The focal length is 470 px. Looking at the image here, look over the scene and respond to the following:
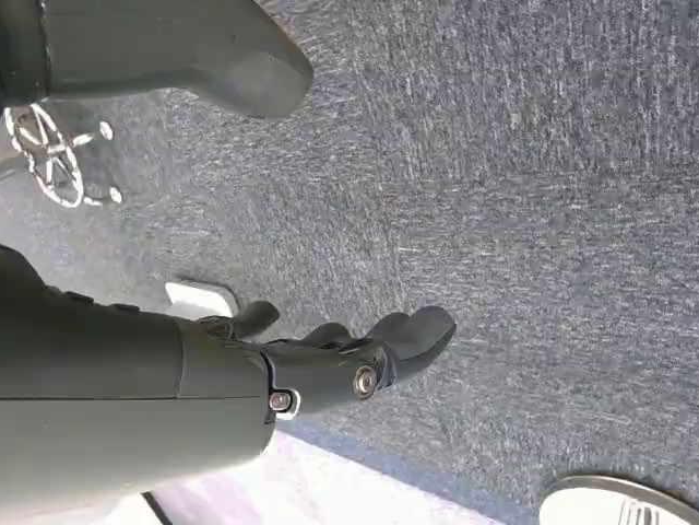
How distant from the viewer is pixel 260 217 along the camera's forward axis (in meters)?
1.020

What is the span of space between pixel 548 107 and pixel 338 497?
4.597 feet

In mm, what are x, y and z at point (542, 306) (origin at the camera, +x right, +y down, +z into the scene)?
(308, 71, 774)

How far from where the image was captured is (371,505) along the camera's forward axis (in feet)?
4.823

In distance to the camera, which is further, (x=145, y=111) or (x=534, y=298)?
(x=145, y=111)

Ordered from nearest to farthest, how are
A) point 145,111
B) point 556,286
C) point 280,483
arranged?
point 556,286
point 145,111
point 280,483

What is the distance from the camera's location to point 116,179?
1.262 metres

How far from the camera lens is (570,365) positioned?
2.644ft

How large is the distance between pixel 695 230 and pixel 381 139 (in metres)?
0.437

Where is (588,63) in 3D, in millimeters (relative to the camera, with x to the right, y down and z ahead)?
(278, -232, 566)

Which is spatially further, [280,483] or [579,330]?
[280,483]

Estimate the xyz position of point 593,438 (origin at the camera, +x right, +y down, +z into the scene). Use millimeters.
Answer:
(435, 314, 863)

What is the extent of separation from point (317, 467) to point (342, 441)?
0.828 feet

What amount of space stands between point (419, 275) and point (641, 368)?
370 millimetres

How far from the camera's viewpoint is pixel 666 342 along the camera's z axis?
698 mm

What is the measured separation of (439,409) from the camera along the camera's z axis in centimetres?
105.0

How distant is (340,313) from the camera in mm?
1050

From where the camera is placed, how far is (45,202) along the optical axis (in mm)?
1594

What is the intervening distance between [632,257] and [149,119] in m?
0.980

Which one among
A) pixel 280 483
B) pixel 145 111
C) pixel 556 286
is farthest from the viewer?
pixel 280 483

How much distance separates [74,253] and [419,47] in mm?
1533

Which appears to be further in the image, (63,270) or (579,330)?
(63,270)

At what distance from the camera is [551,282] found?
2.443ft
